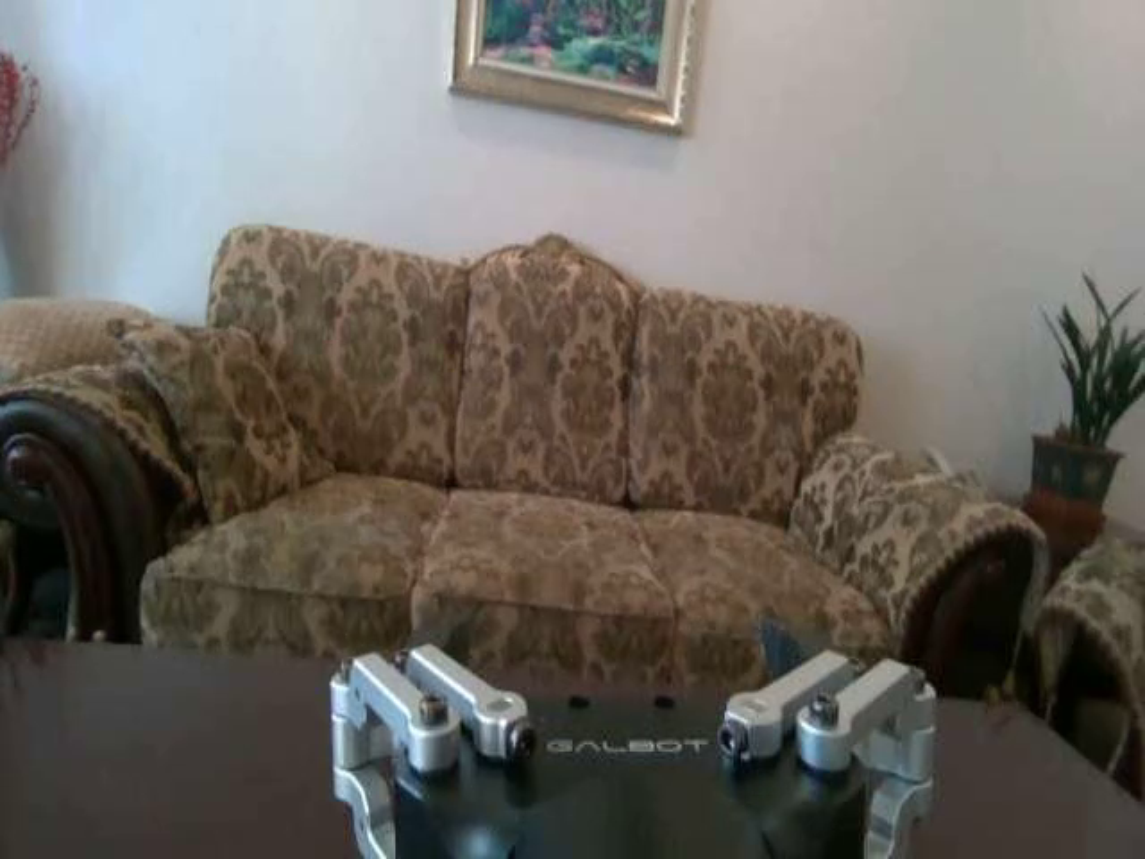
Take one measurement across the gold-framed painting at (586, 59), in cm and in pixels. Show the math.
Real span ≈ 78.0 cm
Endpoints: (455, 51), (691, 67)
Apparent span = √((691 − 455)² + (67 − 51)²) = 237 px
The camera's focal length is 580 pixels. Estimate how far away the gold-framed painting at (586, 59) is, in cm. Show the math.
Depth = focal length × real span ÷ apparent span = 580 × 78.0 ÷ 237 = 190.9 cm
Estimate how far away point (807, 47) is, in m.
1.98
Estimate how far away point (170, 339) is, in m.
1.28
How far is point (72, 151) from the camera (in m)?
1.85
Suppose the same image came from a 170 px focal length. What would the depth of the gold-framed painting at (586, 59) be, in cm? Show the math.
Depth = focal length × real span ÷ apparent span = 170 × 78.0 ÷ 237 = 55.9 cm
